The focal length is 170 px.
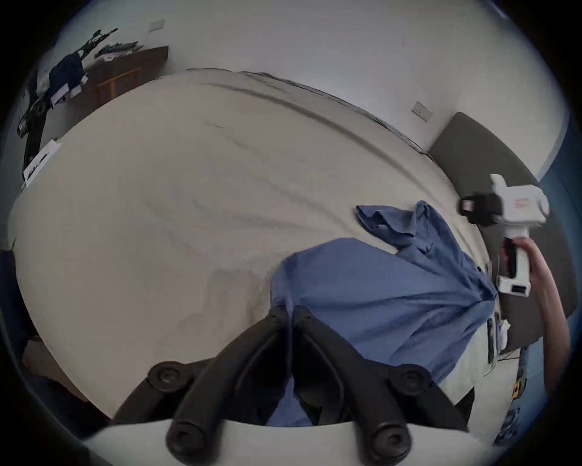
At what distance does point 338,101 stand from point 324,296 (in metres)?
1.102

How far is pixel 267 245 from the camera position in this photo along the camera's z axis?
18.8cm

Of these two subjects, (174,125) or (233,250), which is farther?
(174,125)

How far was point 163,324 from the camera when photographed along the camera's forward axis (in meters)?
0.114

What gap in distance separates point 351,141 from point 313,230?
1.211 ft

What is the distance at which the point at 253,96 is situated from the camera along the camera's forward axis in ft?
1.506

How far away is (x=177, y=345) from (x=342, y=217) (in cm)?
25.5

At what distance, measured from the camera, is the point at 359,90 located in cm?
85.3

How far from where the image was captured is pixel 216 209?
7.61 inches

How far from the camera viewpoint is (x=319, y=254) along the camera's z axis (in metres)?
0.190

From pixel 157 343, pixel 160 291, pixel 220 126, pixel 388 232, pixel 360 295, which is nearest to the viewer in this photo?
pixel 157 343

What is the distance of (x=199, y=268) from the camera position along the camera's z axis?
0.153 m

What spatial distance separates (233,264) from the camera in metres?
0.166

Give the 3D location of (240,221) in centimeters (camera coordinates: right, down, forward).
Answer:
(-5.9, -1.4, 19.4)

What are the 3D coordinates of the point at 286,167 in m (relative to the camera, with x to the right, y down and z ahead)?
(-0.008, -0.111, 0.274)

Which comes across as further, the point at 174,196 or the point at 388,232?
the point at 388,232

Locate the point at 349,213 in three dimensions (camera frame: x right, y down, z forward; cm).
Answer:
(9.1, -3.2, 25.8)

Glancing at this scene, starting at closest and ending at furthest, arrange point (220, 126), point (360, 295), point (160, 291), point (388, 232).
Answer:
point (160, 291) < point (360, 295) < point (388, 232) < point (220, 126)

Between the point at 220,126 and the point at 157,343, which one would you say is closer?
the point at 157,343

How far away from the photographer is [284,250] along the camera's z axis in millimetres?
191

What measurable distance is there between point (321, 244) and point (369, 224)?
0.341ft

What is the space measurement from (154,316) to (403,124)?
1.587 metres

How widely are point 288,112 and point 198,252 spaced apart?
0.474 meters
